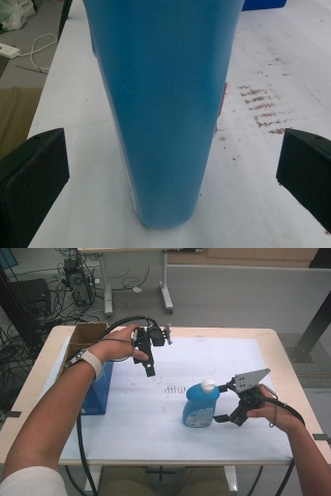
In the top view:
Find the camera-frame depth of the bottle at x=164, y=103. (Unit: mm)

69 mm

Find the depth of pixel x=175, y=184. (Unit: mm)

108 mm

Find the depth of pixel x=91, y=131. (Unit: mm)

217 mm

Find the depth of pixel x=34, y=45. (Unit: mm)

1499 mm

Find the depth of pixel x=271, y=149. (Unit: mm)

206 mm

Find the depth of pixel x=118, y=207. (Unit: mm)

169 mm

